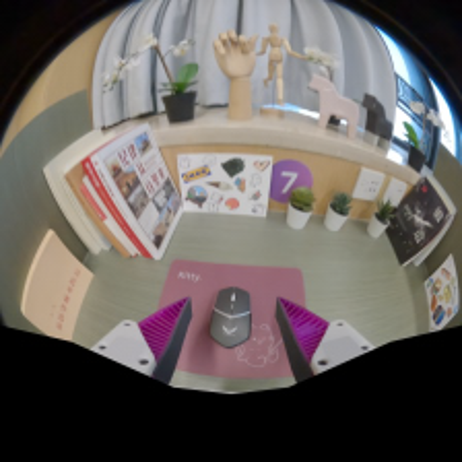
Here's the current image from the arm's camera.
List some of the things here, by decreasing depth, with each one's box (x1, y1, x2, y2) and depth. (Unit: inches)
sticker sheet: [177, 153, 272, 217]; 16.0 in
white orchid black pot: [287, 202, 311, 229]; 15.6 in
small potted succulent: [287, 188, 316, 229]; 15.3 in
white orchid black pot: [324, 206, 349, 231]; 15.3 in
purple round sign: [270, 161, 314, 204]; 15.2 in
small potted succulent: [324, 192, 353, 231]; 14.7 in
white orchid black pot: [367, 214, 390, 239]; 14.5 in
small potted succulent: [367, 200, 394, 237]; 13.5 in
white orchid black pot: [163, 91, 196, 122]; 12.9 in
pink horse figurine: [309, 74, 359, 138]; 12.0 in
red and white book: [82, 124, 182, 260]; 10.8 in
black computer mouse: [210, 287, 252, 349]; 9.8 in
red and white book: [80, 175, 140, 256]; 9.3 in
pink mouse pad: [159, 260, 305, 380]; 9.0 in

